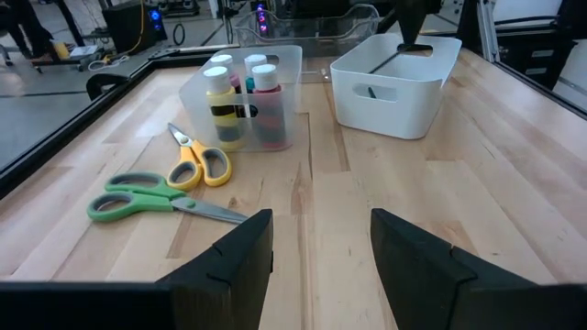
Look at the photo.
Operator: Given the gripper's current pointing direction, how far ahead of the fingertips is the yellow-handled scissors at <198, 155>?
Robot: 10.1 inches
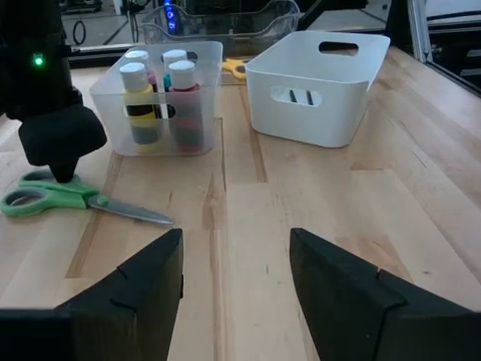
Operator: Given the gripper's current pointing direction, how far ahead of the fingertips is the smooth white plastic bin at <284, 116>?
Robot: 11.2 inches
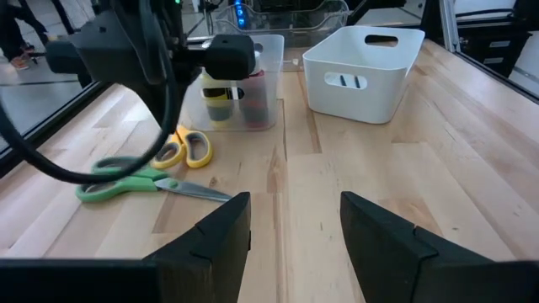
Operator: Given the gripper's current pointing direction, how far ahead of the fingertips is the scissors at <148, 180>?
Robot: 7.1 inches
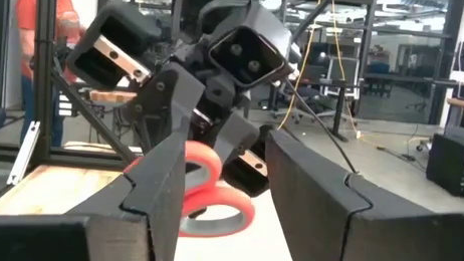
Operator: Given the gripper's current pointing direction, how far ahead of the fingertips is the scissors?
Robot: 1.3 inches
